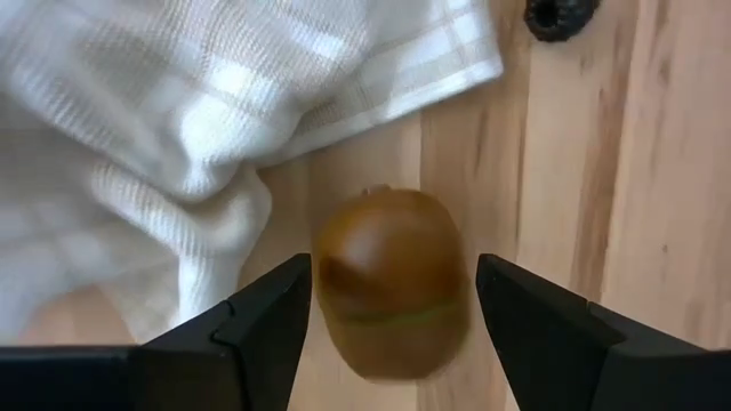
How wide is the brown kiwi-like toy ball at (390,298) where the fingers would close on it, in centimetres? 5.2
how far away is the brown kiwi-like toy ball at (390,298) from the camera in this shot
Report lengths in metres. 0.118
